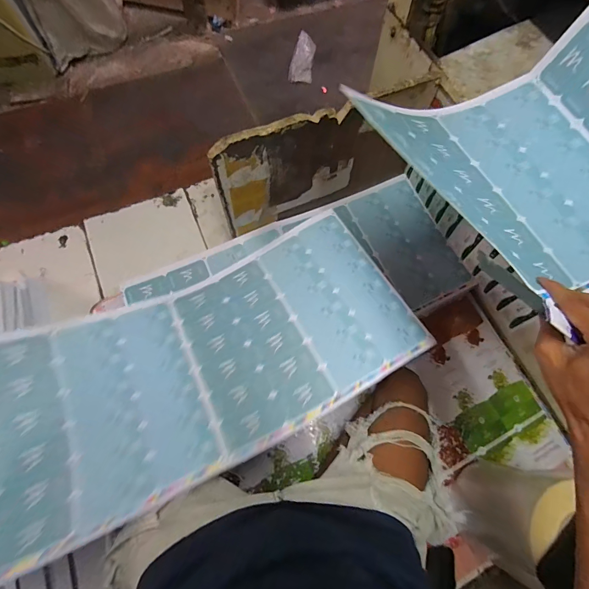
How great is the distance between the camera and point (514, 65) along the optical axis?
666mm

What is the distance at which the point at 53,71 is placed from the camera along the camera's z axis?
1247 millimetres

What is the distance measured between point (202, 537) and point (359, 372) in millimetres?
317

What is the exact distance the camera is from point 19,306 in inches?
35.12

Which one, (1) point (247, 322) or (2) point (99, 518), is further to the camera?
(1) point (247, 322)

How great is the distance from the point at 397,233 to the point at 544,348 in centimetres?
63.2

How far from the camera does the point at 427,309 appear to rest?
85.6 cm

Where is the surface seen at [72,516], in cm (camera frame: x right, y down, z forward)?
(-29.4, 29.5, 51.4)

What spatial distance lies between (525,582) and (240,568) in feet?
1.872

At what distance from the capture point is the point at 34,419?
59.0 centimetres

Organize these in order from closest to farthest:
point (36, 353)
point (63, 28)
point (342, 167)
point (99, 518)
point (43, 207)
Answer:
1. point (99, 518)
2. point (36, 353)
3. point (342, 167)
4. point (63, 28)
5. point (43, 207)

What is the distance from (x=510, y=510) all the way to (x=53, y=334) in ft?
2.858

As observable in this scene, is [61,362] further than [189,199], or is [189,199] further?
[189,199]

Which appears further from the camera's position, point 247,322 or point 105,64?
point 105,64

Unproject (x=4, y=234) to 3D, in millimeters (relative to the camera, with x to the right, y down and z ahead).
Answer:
(-1073, -228, 1389)

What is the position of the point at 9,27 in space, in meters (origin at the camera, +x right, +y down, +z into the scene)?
(-0.893, -0.844, 1.135)

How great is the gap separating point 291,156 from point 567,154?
1.581 ft

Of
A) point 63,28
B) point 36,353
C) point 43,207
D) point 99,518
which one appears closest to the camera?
point 99,518

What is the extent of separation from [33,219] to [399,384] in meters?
1.442

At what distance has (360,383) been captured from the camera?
1.982 ft

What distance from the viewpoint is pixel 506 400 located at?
0.803 metres

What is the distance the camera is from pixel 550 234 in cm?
45.7

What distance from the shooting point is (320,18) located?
1.381m
